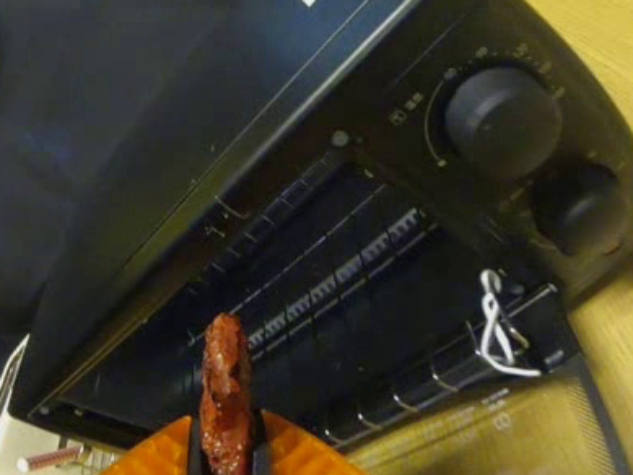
Input: Need depth of the surface at column 422, row 200 from the camera. Tell me briefly.
Output: Somewhere near 17.8 cm.
Input: Looking at this photo, is the open oven at column 375, row 160 farther from the camera than the surface at column 466, row 405?
Output: No.
Input: How far would I have to move to get from the open oven at column 375, row 160 to the surface at column 624, row 254 in a straight line? Tell me briefly.
Output: approx 14.6 cm
Input: Say whether the surface at column 624, row 254 is located less than 9 cm from the camera that shot this.
Output: No.
Input: What is the depth value of the surface at column 225, row 337? Tell me briefly.
Output: 13.3 cm from the camera.
